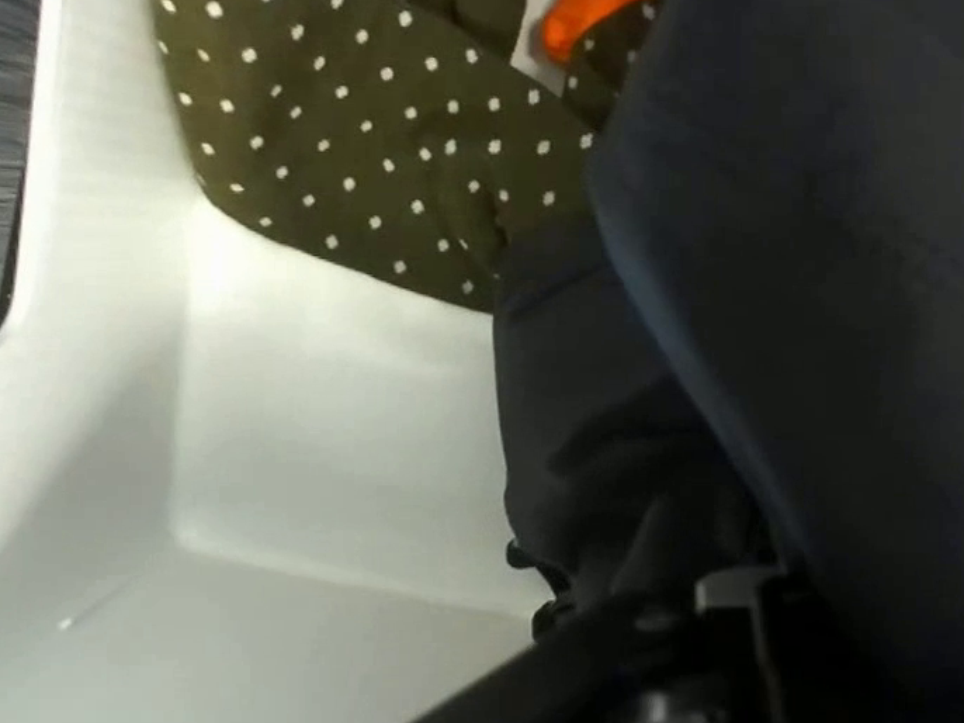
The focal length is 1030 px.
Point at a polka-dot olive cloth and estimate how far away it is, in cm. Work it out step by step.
Position in the image: (357, 110)
Endpoints: (176, 105), (574, 105)
Apparent size = 574 - 176 = 398 px
Actual size ~ 10.9 cm
Depth = focal length * actual size / apparent size = 1030 * 10.9 / 398 = 28.2 cm
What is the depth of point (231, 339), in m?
0.347
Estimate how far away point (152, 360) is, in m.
0.336
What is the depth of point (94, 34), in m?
0.269
